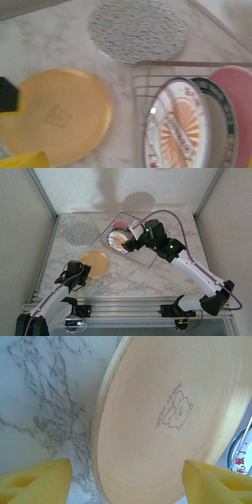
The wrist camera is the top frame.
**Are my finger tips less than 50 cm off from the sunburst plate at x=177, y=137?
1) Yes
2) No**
1

